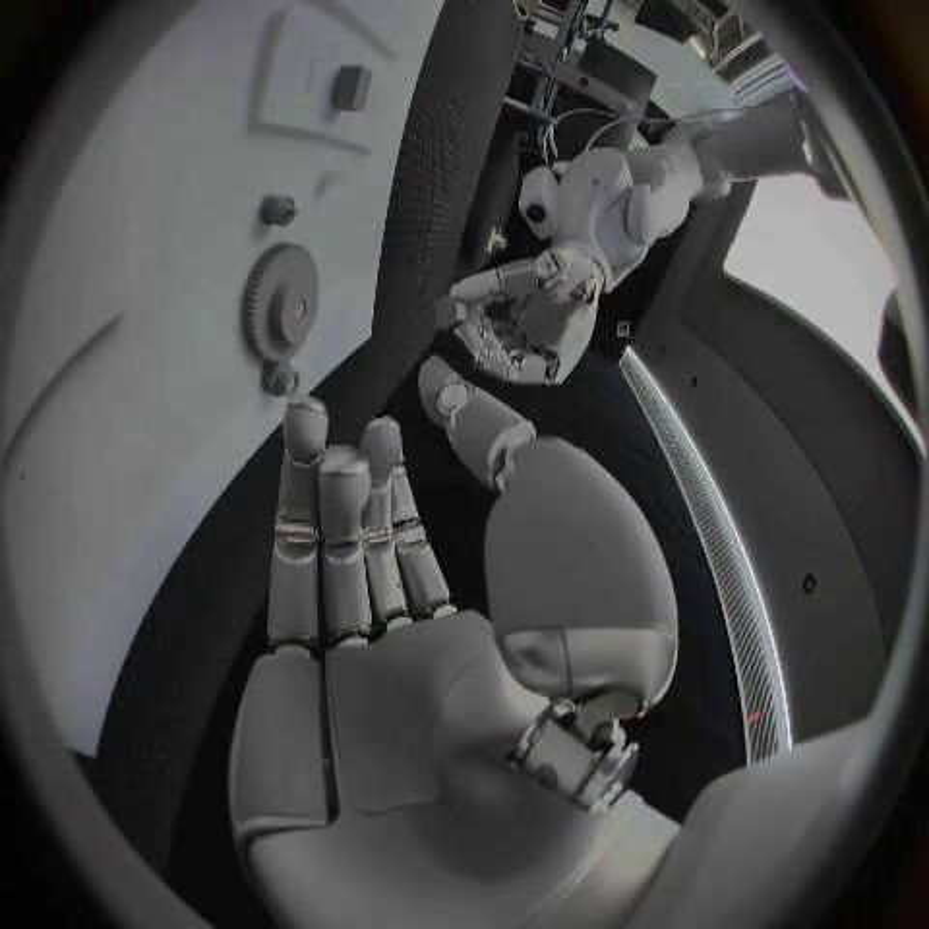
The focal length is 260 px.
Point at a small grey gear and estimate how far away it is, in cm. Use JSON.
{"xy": [281, 289], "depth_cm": 11.5}
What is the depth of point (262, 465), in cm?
17.3
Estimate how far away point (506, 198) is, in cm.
99.0
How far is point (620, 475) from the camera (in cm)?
119.1
